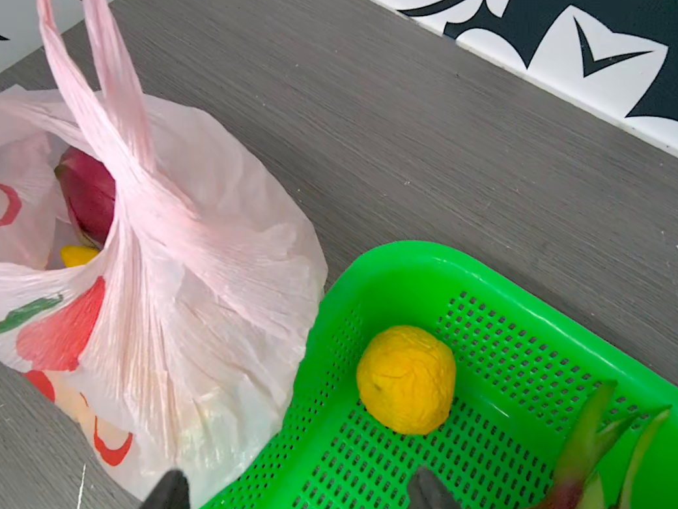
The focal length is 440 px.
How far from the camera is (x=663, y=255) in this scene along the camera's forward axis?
444 millimetres

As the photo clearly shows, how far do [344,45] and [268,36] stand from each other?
0.10 meters

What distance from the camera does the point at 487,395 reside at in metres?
0.36

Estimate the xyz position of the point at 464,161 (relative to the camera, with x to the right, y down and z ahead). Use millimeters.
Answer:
(130, -94, 478)

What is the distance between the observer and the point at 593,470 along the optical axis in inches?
10.67

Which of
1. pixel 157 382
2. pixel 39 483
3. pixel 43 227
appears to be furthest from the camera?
pixel 39 483

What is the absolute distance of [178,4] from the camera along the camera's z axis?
56.7cm

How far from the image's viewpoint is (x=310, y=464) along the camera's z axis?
0.33 metres

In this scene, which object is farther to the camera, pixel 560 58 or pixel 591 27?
pixel 560 58

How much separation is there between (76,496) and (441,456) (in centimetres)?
27.0

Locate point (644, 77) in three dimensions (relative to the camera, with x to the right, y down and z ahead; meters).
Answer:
(0.332, -0.182, 0.506)

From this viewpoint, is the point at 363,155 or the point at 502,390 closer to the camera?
the point at 502,390

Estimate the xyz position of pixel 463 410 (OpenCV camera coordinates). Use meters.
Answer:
(0.095, 0.115, 0.356)

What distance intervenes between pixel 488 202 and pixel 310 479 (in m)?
0.30

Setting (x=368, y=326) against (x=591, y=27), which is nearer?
(x=368, y=326)

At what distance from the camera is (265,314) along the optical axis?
0.21 metres

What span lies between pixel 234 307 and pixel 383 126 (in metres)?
0.35

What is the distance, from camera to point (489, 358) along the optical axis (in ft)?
1.11

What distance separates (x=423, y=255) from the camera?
12.25 inches

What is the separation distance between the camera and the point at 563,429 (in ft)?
1.09

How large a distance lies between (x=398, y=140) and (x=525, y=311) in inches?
9.79

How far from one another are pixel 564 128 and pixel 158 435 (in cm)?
50.3

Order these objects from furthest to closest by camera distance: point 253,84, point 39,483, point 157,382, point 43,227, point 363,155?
point 253,84, point 363,155, point 39,483, point 43,227, point 157,382
